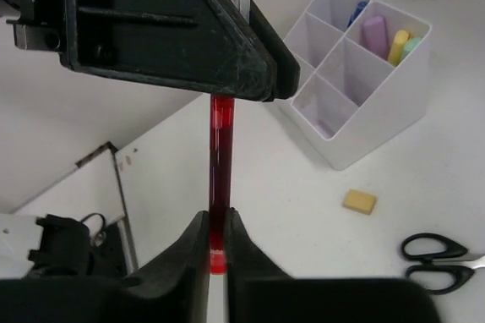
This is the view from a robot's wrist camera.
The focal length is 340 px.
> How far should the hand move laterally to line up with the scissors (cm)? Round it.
Should be 23 cm to the right.
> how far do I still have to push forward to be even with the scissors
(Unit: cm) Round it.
6 cm.
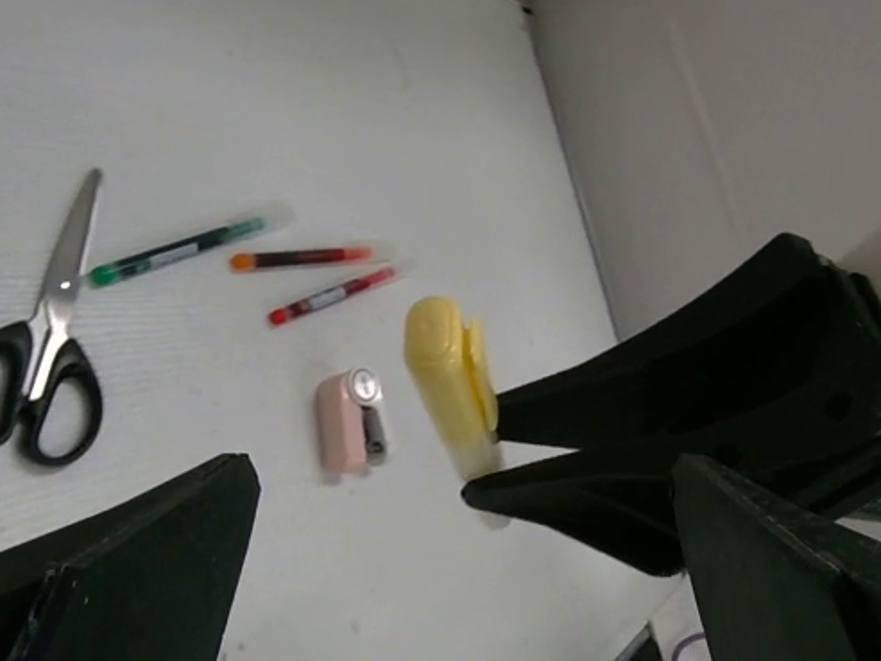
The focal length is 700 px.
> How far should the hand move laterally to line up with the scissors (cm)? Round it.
Should be 20 cm to the left.
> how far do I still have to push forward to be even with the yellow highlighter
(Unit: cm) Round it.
3 cm.
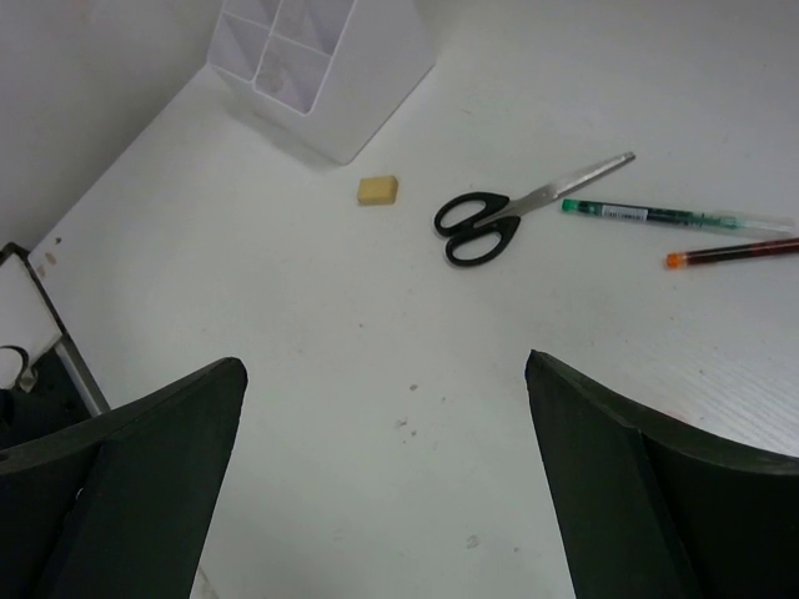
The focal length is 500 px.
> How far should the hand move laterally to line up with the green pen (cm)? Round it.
Should be 23 cm to the right.
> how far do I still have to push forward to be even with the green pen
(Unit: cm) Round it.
16 cm.
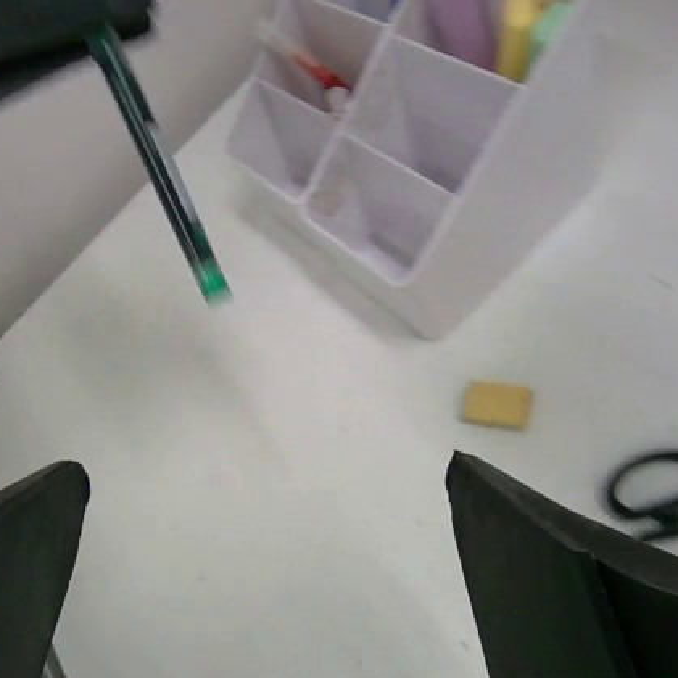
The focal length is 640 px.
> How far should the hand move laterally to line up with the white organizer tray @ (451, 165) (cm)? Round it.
Should be 11 cm to the right.
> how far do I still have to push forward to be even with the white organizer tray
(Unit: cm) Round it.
27 cm.
